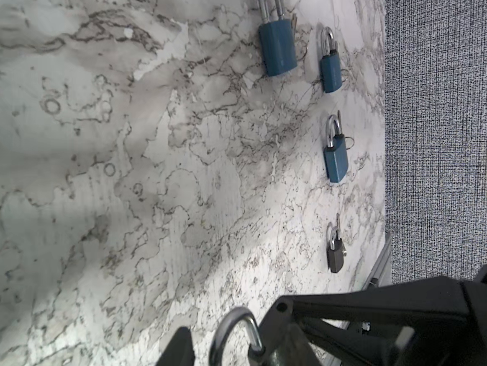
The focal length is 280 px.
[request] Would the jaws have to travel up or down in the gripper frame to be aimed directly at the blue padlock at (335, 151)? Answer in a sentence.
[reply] In the gripper frame, the vertical direction toward the blue padlock at (335, 151) is down.
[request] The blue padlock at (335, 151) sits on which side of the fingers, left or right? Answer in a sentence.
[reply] Compared with the jaws, the blue padlock at (335, 151) is off to the right.
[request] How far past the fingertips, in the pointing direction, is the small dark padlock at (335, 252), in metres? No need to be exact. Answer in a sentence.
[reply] Projected onto the approach axis, the distance from the fingertips to the small dark padlock at (335, 252) comes to 0.20 metres.
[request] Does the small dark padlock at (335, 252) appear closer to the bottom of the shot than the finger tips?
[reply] No.
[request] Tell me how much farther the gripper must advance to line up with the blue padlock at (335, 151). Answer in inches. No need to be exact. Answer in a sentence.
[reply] To be level with the blue padlock at (335, 151), the gripper must still advance 9 inches.
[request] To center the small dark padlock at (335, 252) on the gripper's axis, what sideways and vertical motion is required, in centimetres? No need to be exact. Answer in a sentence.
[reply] The in-plane displacement from the gripper axis to the small dark padlock at (335, 252) amounts to 12 centimetres right and 14 centimetres down.
